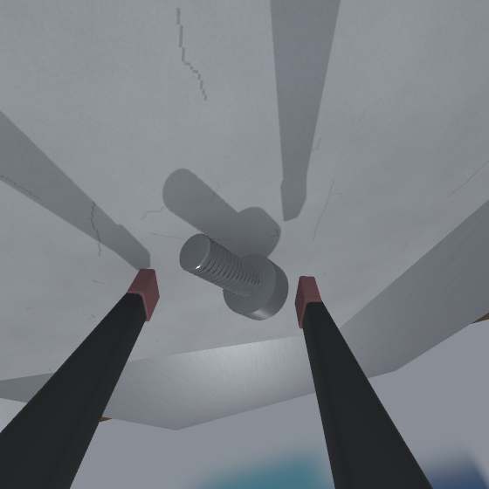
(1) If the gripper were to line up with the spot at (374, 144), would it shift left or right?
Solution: Right
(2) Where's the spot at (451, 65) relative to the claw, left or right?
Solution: Right
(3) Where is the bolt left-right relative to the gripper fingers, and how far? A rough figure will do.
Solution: Right 6 millimetres
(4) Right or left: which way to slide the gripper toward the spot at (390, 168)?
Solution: Right
